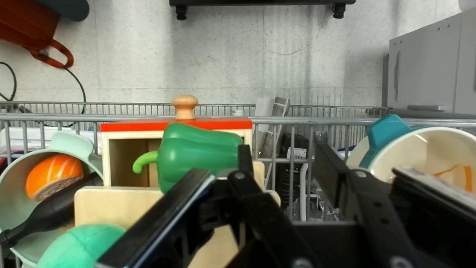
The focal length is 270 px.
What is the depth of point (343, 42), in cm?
96.4
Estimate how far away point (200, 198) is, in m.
0.11
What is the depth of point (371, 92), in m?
0.98
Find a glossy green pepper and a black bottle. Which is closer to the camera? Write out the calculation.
Glossy green pepper: pixel (195, 147), depth: about 17.3 cm
Black bottle: pixel (52, 215), depth: about 25.5 cm
Depths: 17.3 < 25.5
Closer: glossy green pepper
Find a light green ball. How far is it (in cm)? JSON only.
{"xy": [81, 245], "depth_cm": 15.3}
